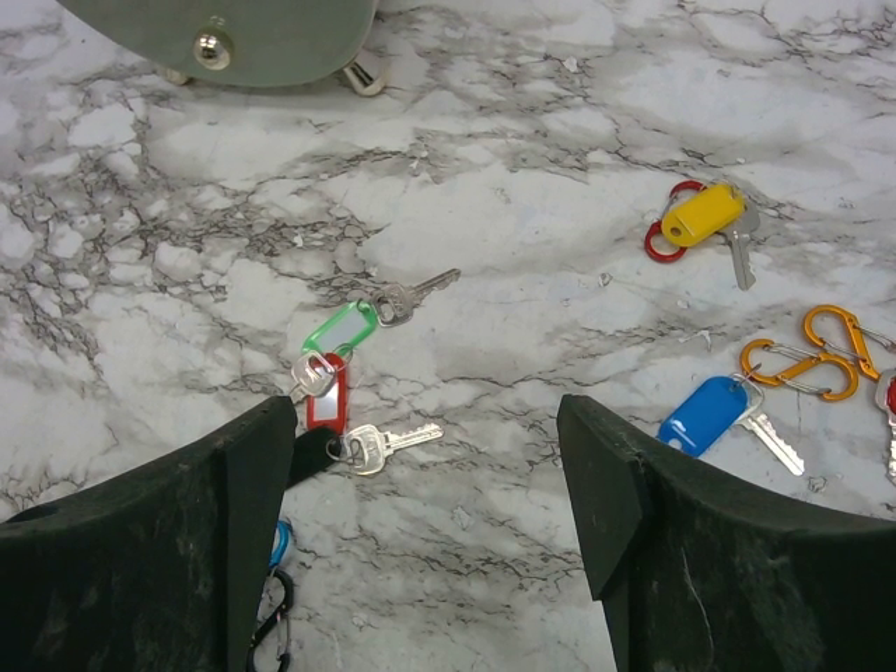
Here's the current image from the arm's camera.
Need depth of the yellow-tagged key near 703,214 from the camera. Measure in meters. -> Depth: 0.286 m.
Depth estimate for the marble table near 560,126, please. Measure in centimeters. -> Around 33.4 cm.
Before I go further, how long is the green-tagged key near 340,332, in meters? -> Best guess, 0.040 m.
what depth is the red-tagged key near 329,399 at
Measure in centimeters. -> 29.8 cm or so.
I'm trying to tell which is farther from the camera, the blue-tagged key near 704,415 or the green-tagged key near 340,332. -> The green-tagged key is farther.
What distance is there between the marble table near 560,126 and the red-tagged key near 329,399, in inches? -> It's about 8.3 in.
